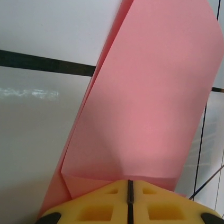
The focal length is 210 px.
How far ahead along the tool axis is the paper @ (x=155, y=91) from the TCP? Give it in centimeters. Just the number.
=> 3.7
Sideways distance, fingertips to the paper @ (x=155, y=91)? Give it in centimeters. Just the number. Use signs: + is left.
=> -1.3
